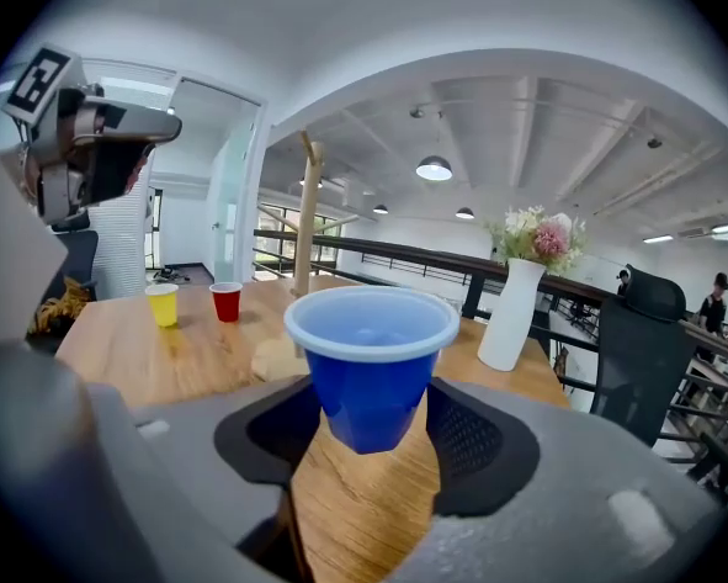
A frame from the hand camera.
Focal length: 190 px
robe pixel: not in the image
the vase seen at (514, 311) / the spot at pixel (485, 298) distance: 6459 millimeters
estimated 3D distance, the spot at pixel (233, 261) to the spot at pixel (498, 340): 2198 millimeters
